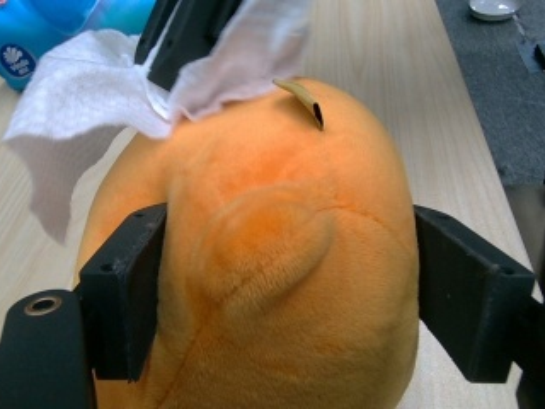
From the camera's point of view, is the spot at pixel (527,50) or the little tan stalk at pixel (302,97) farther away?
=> spot at pixel (527,50)
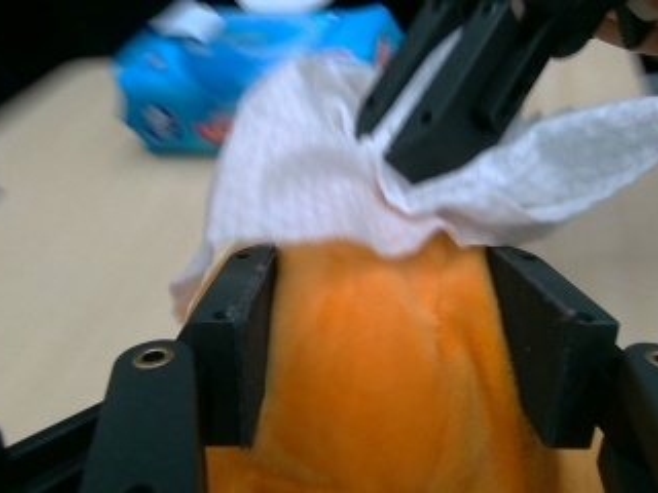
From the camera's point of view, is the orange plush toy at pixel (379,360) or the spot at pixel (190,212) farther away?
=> spot at pixel (190,212)
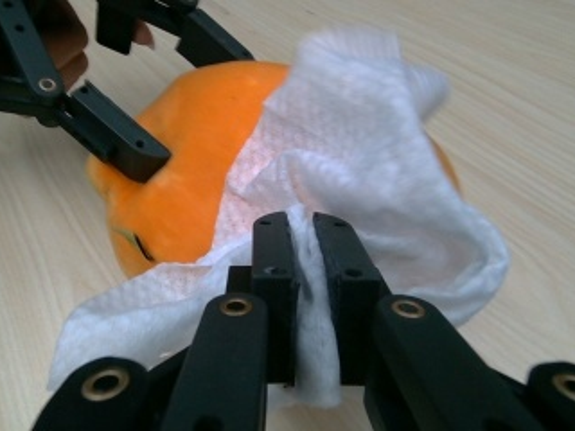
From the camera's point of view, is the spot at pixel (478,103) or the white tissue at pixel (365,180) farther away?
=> spot at pixel (478,103)
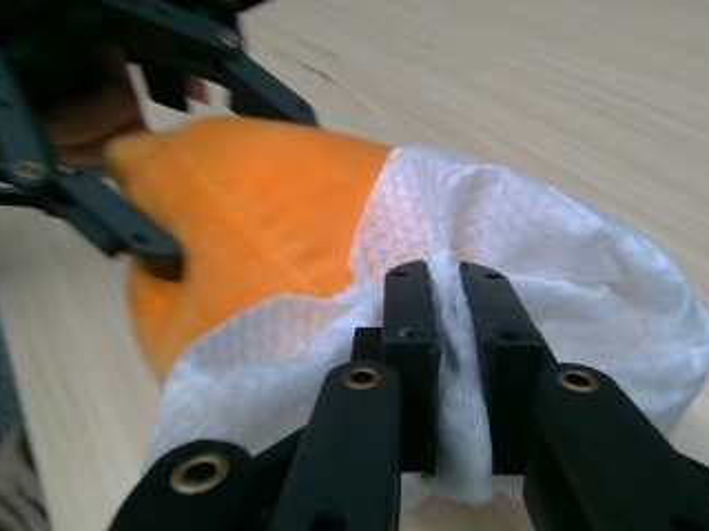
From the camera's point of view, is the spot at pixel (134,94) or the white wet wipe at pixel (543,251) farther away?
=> spot at pixel (134,94)
